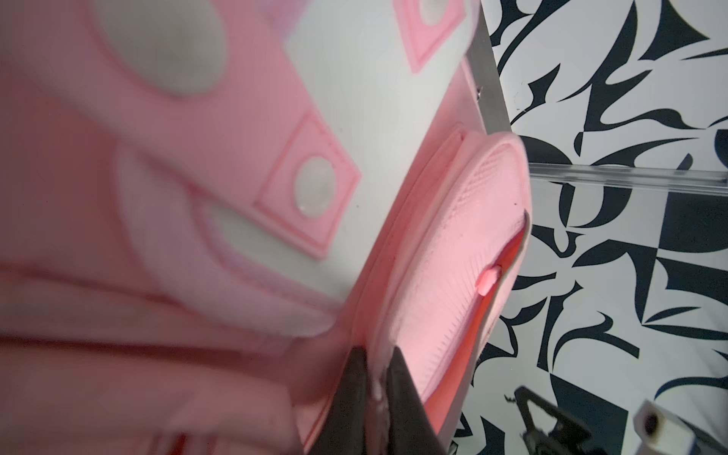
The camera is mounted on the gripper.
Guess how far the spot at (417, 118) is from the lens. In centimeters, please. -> Depth: 7.7 cm.
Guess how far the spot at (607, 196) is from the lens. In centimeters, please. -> Depth: 63.8 cm.
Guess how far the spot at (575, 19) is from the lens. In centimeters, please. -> Depth: 36.7 cm.
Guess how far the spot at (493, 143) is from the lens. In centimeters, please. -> Depth: 9.3 cm.
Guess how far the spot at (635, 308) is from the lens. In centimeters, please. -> Depth: 55.4 cm.
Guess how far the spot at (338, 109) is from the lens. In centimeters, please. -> Depth: 6.3 cm.
